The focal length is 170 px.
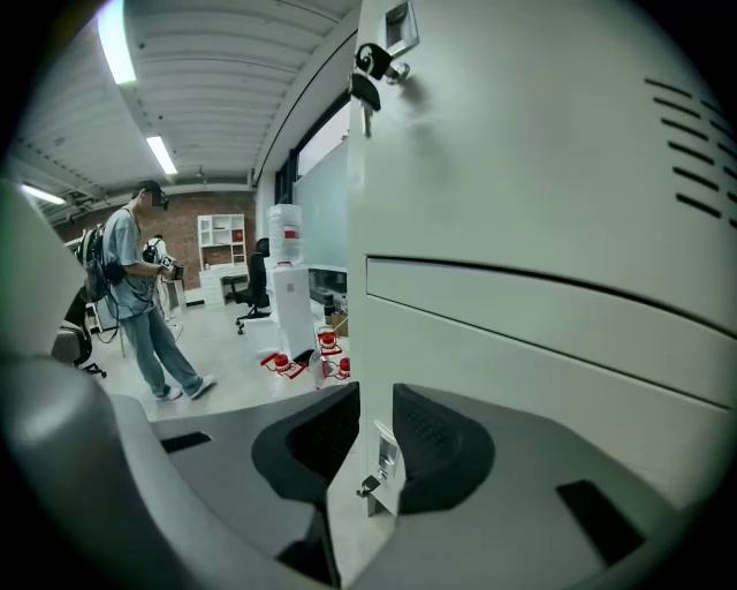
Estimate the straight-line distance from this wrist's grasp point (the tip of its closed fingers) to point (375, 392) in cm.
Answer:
9.5

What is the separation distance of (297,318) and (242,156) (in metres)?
3.65

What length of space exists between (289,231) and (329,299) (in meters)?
0.64

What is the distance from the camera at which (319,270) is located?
2.21m

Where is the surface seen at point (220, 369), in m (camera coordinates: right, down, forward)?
(-1.451, 0.707, 1.316)

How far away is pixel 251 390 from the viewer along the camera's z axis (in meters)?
1.14

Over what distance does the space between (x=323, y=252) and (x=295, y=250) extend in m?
0.67

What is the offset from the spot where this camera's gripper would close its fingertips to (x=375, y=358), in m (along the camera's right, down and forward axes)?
(0.013, 0.010, 0.065)

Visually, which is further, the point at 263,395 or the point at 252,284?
the point at 252,284

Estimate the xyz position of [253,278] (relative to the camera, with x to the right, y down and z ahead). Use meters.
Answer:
(-1.453, -0.228, 1.949)

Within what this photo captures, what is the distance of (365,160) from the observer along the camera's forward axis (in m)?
0.13

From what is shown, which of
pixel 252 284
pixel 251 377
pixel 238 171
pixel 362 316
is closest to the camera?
pixel 362 316

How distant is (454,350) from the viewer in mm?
109

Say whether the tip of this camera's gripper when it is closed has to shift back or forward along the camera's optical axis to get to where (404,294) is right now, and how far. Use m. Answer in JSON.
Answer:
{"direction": "forward", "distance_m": 0.020}

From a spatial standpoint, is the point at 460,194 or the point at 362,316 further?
the point at 362,316

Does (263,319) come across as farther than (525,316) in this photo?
Yes

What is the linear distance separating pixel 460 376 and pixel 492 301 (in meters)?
0.06

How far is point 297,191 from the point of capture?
231.1 centimetres

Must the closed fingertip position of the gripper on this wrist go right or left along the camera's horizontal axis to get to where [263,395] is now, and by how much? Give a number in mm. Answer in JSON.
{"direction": "left", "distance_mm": 806}

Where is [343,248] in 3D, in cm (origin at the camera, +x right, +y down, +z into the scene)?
(-25.3, -46.0, 162.9)

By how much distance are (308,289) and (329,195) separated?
1.04 metres

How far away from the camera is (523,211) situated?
0.06 meters

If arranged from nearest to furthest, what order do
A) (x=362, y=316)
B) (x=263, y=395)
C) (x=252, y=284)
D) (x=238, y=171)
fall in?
(x=362, y=316)
(x=263, y=395)
(x=252, y=284)
(x=238, y=171)

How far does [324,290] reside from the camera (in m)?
2.25

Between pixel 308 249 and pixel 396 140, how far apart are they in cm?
240.8

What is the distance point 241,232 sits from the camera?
3.49 meters

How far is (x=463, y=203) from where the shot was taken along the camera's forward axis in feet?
0.27
